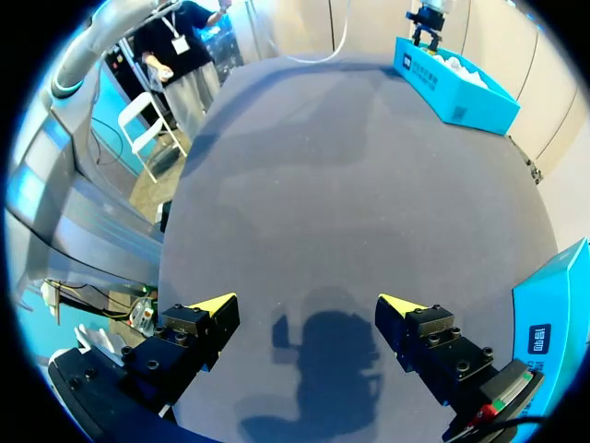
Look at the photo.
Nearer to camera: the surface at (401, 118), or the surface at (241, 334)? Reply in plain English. Looking at the surface at (401, 118) and the surface at (241, 334), what sits nearer the lens is the surface at (241, 334).
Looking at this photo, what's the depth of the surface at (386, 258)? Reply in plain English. The estimated depth of the surface at (386, 258) from the camera is 9.8 in.
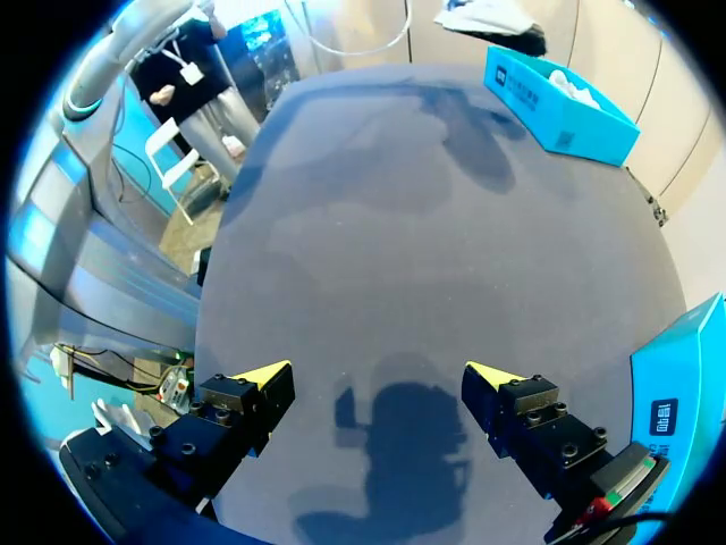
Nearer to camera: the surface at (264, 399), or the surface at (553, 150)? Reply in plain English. Looking at the surface at (264, 399) and the surface at (553, 150), what sits nearer the lens is the surface at (264, 399).
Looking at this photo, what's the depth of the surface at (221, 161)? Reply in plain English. The estimated depth of the surface at (221, 161) from the camera is 44.0 in.
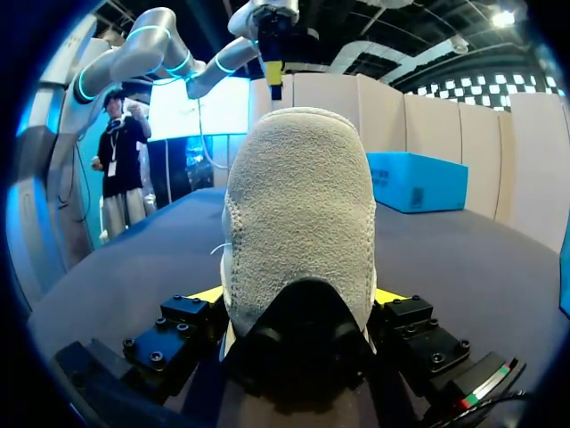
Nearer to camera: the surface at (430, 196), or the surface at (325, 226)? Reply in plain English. Looking at the surface at (430, 196) and the surface at (325, 226), what sits nearer the lens is the surface at (325, 226).
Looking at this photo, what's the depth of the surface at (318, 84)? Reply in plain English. The estimated depth of the surface at (318, 84) from the camera is 61.9 in.
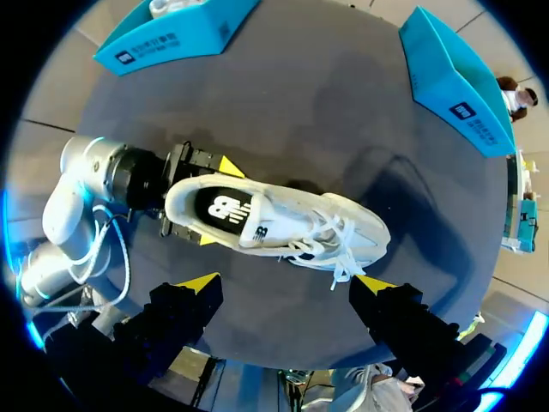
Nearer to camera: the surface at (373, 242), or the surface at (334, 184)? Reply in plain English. Looking at the surface at (373, 242) and the surface at (334, 184), what sits nearer the lens is the surface at (373, 242).
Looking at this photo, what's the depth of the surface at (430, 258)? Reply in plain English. The estimated depth of the surface at (430, 258) from the camera is 11.3 in.
